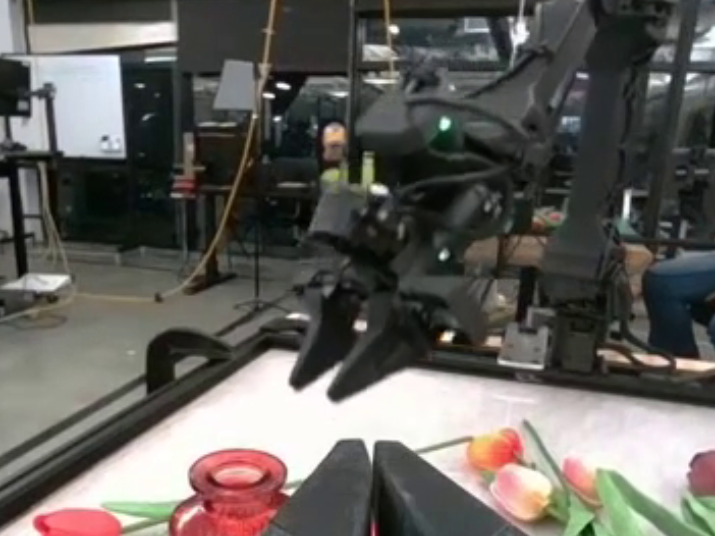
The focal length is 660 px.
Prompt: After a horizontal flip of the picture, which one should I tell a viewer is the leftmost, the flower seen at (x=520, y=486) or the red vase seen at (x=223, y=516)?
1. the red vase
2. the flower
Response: 2.

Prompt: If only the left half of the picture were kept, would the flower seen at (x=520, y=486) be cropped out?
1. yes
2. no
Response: 1.

